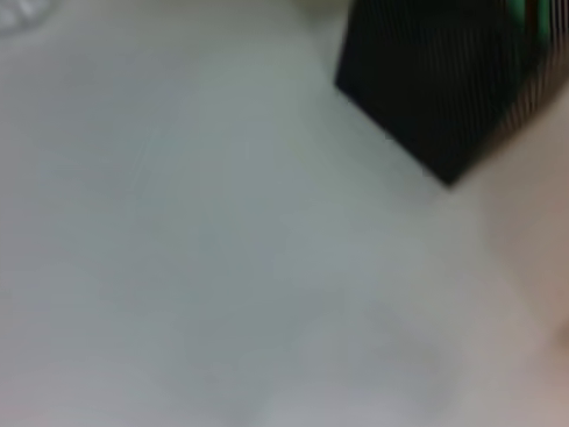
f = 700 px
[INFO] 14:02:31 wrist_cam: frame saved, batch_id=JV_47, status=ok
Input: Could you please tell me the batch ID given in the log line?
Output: JV_47
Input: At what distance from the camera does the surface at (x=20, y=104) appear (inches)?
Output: I'd say 12 inches.
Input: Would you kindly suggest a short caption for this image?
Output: Dark ridged object on a pale surface
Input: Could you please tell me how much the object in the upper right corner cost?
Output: I'm sorry, but its price can't be told from the photo.
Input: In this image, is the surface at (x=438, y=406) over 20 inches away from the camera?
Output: no
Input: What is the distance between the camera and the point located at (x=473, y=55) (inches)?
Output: 9 inches or so.
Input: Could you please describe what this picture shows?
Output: It is a blurry close view of a pale, smooth surface, with a dark, angular object that has fine ridges and a bit of green at the upper right, and part of a shiny, clear or whitish item at the top left corner.
